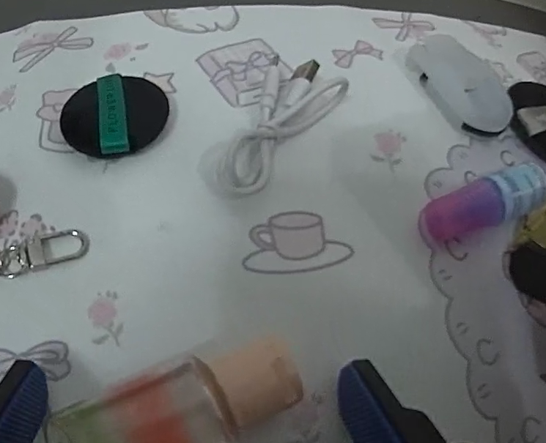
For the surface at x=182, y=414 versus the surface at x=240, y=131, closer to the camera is the surface at x=182, y=414.
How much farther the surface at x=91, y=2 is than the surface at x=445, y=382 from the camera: 3.4 in.
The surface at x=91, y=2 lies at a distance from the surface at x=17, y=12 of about 1.8 in.
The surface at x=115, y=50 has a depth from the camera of 7.5 in.
